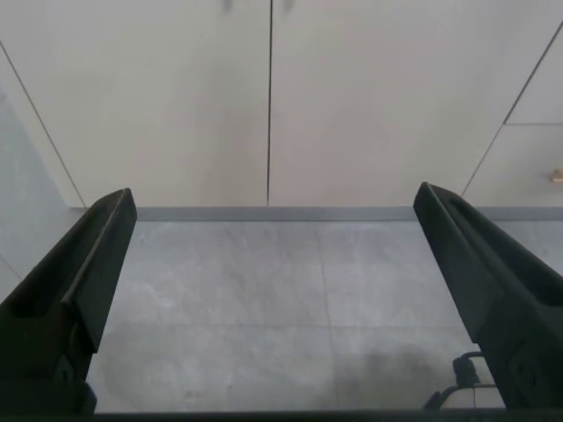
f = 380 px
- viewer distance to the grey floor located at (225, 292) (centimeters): 89
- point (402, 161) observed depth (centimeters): 80
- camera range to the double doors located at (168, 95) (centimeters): 65
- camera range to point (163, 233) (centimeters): 99
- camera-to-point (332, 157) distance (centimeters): 78
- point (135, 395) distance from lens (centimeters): 73
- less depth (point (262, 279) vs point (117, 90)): point (117, 90)
